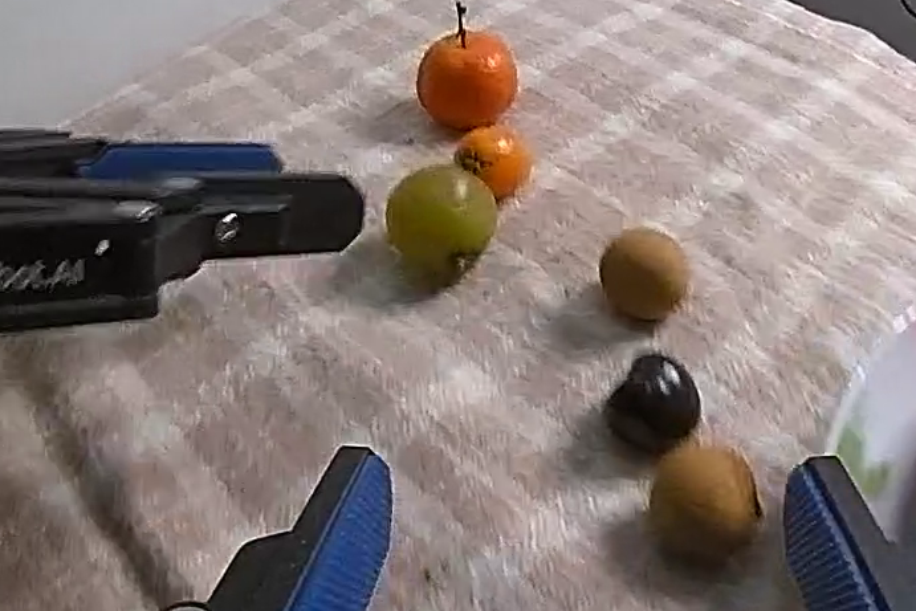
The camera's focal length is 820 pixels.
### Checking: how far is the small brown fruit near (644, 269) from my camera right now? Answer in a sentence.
The small brown fruit near (644, 269) has a depth from the camera of 22.8 centimetres.

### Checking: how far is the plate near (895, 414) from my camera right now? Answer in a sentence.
The plate near (895, 414) has a depth from the camera of 18.0 centimetres.

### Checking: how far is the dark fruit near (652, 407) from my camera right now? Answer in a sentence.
The dark fruit near (652, 407) has a depth from the camera of 19.8 centimetres.

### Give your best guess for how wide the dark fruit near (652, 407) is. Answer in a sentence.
The dark fruit near (652, 407) is approximately 2.2 centimetres in width.

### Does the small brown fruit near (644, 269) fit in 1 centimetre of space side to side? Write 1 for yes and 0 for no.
0

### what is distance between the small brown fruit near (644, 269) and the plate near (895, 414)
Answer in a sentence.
The vector from the small brown fruit near (644, 269) to the plate near (895, 414) has a length of 8.1 centimetres.

